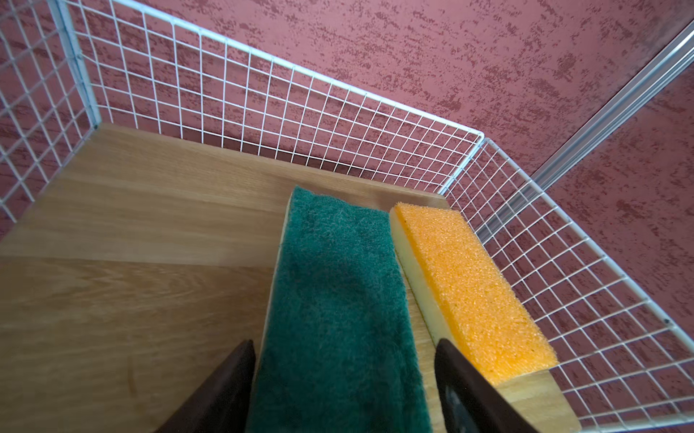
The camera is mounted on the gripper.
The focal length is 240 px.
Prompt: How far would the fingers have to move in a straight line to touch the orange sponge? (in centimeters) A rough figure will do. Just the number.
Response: 10

